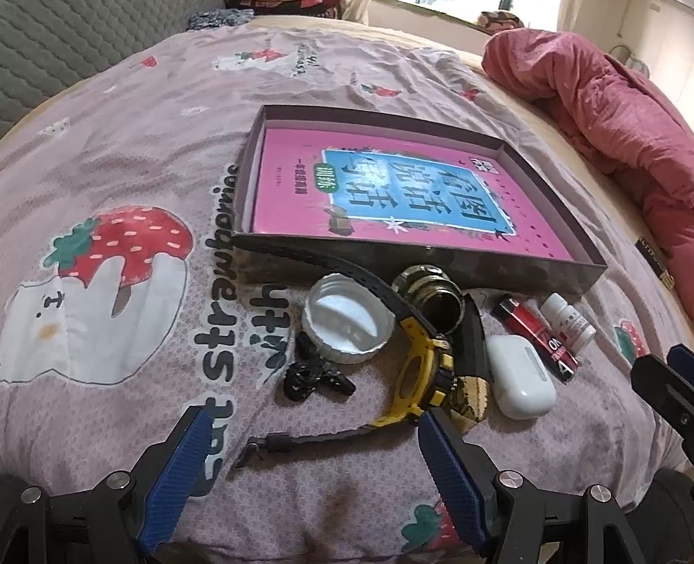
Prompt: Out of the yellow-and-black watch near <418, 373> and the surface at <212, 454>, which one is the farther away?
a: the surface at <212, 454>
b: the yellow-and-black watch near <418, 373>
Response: b

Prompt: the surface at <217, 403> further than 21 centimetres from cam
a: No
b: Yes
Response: a

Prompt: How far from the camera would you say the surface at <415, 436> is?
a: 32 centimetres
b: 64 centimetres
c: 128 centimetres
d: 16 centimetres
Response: d

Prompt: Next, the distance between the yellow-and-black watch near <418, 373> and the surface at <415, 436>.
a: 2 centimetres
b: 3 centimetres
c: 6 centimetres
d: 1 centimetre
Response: b

